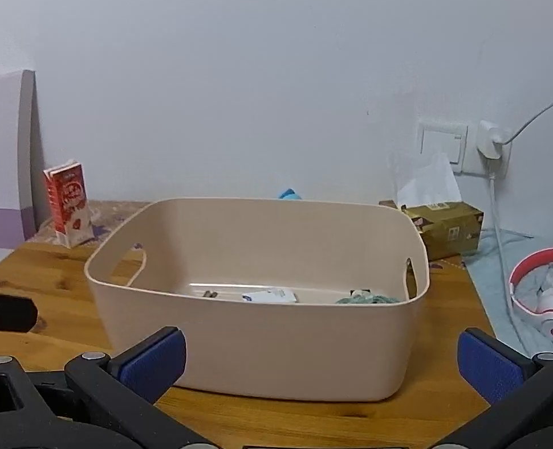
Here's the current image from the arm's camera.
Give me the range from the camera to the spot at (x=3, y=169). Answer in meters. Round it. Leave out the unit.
0.77

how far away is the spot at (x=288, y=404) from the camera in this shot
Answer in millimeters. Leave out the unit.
347

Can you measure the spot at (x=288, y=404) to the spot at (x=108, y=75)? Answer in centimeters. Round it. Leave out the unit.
68

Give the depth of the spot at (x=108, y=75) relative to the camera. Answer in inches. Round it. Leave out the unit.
29

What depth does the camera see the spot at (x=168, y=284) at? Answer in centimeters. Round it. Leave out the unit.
50

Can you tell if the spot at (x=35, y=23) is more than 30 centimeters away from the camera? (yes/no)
Yes

